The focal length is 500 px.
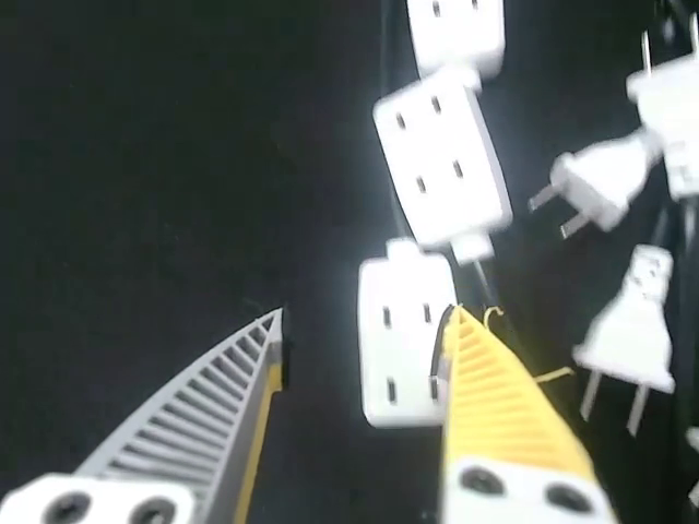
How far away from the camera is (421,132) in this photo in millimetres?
154

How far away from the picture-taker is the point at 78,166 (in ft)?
0.692

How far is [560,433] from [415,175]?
0.087m

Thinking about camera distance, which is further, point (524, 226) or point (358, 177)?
point (358, 177)

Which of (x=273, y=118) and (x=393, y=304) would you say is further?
(x=273, y=118)

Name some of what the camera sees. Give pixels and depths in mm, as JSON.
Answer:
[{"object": "white socket block", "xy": [400, 348], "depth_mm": 138}]

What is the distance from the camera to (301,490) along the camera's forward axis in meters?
0.160

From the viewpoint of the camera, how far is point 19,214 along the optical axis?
214 mm

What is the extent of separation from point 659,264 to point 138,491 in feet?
0.435

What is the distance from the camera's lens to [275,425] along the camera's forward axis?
16.6cm

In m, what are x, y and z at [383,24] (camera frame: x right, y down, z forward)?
(0.017, -0.085, 0.185)

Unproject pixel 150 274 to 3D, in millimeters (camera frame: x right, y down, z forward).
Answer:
(-71, 8, 191)

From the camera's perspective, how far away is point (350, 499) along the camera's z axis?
0.156 m

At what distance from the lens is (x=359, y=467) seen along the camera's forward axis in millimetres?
156

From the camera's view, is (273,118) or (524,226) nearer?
(524,226)

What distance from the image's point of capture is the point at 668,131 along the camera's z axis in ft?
0.463

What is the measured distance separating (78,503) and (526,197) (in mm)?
140

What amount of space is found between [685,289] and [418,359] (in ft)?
0.246
